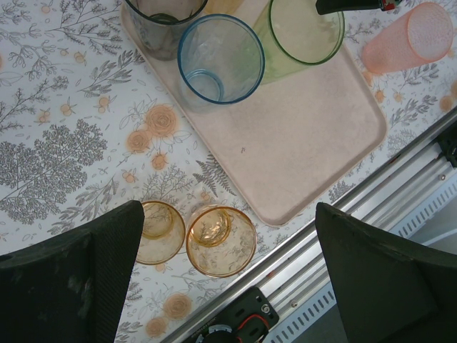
Operator: left/right distance from the fingertips to the tray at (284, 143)
Robot: right by 3.4 inches
Operator: The tray: how far in front of the fingers, along the direction the hand points?
Robot: ~9.0 inches
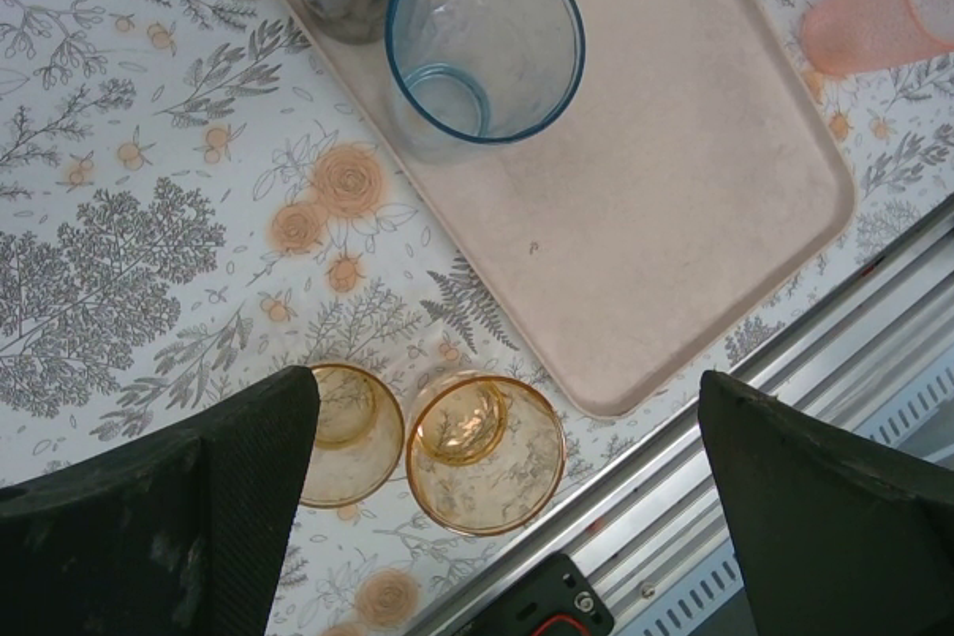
Operator: left/right distance from the fingertips to the tray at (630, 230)
Robot: right by 3.3 inches
Operator: The tray: how far in front of the fingers, along the direction the hand points?
Robot: ~9.0 inches
